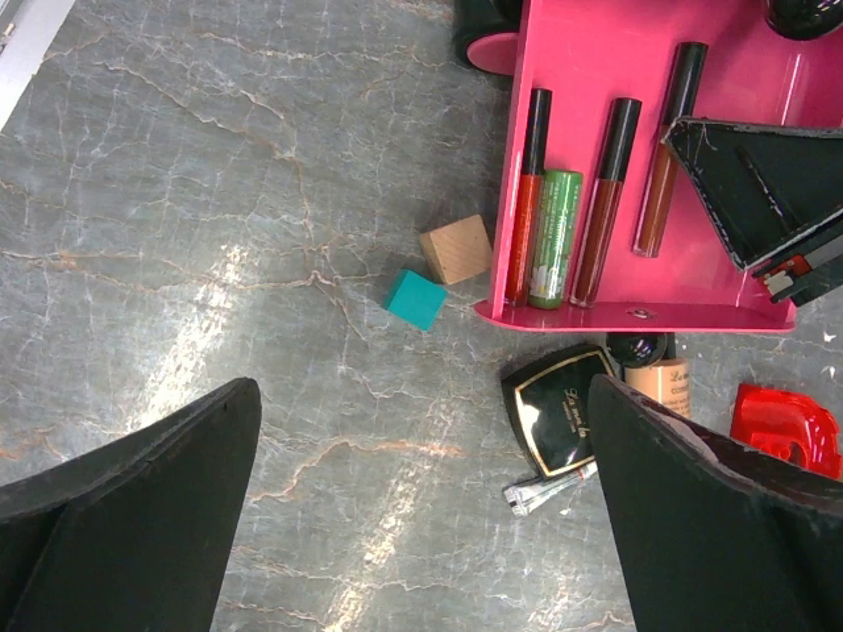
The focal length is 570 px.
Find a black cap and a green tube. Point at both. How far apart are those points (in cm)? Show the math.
Black cap: pixel (627, 105), depth: about 26.8 cm
Green tube: pixel (557, 216), depth: about 27.3 cm
Gap in the image plane: about 6.1 cm
Depth gap = 27.3 - 26.8 = 0.5 cm
Total distance = sqrt(gap in the image plane^2 + depth gap^2) = sqrt(6.1^2 + 0.5^2) = 6.1 cm
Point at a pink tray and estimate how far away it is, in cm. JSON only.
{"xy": [596, 45], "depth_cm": 26.6}
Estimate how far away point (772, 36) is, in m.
0.283
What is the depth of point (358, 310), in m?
0.321
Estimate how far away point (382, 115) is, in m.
0.317
